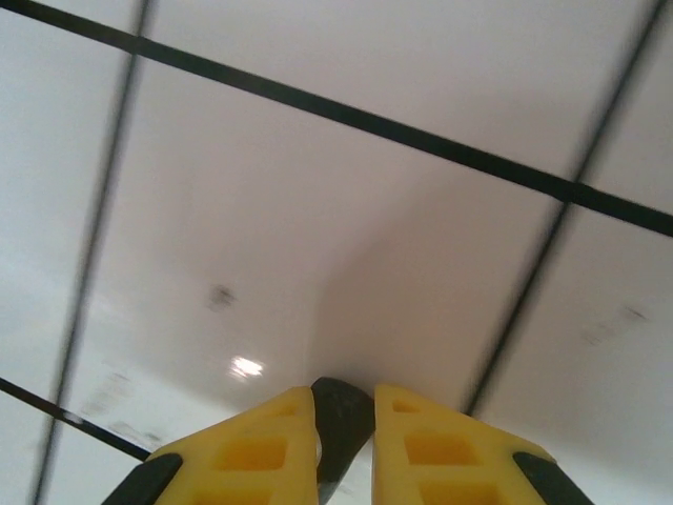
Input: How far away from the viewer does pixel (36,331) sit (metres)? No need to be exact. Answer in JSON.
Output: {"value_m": 0.11}
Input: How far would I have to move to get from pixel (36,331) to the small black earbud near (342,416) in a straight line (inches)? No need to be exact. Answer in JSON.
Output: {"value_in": 3}
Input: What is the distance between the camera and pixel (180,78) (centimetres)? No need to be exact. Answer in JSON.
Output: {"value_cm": 9}
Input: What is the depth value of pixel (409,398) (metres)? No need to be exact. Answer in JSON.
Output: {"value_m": 0.08}
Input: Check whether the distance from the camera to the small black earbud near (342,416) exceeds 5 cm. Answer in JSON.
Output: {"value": true}
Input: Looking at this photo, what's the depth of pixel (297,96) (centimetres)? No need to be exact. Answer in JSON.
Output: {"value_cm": 9}
